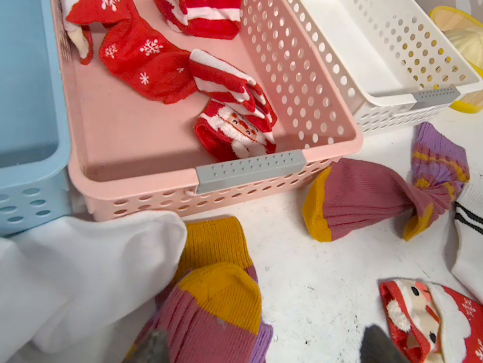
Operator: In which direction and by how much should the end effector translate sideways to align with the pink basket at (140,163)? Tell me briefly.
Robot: I'd say 10.2 centimetres to the left.
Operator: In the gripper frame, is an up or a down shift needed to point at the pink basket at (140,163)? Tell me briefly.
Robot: You'd move down.
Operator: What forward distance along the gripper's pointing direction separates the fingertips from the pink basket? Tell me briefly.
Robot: Roughly 18.0 centimetres.
